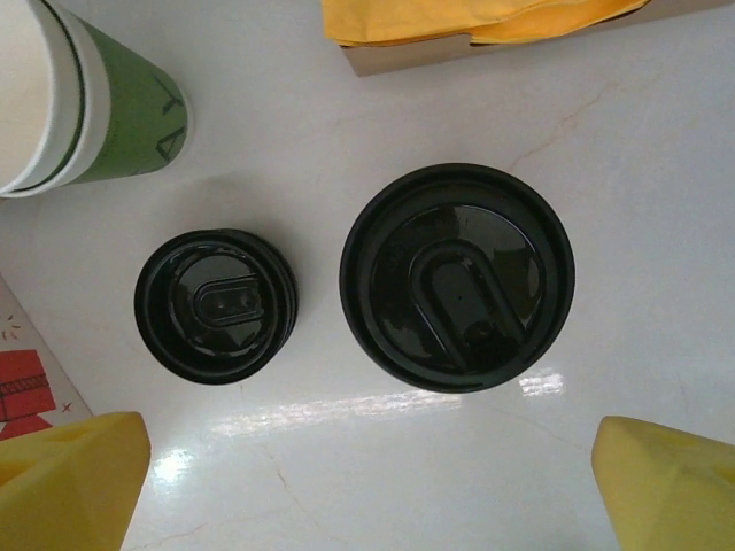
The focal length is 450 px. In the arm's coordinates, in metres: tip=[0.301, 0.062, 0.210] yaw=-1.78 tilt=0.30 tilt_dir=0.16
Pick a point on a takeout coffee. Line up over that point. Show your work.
Takeout coffee: at (457, 279)
Spot straight below the gripper: (394, 328)
Gap right in the picture ≈ 0.022 m
Gap up in the picture ≈ 0.020 m
Picture right, in the arm's axes = (cos(yaw), sin(yaw)) = (cos(-1.78), sin(-1.78)) = (-0.208, -0.978)
Picture up, in the arm's axes = (-sin(yaw), cos(yaw)) = (0.978, -0.208)
Move = gap right × picture right + gap up × picture up = 0.022 × (-0.208, -0.978) + 0.020 × (0.978, -0.208) = (0.015, -0.026) m
New position = tip + move = (0.301, 0.062) + (0.015, -0.026) = (0.316, 0.036) m
Distance to move = √(0.015² + (-0.026)²) = 0.030 m
Lined up already (within 0.02 m)? 0.030 ≥ 0.02, so no
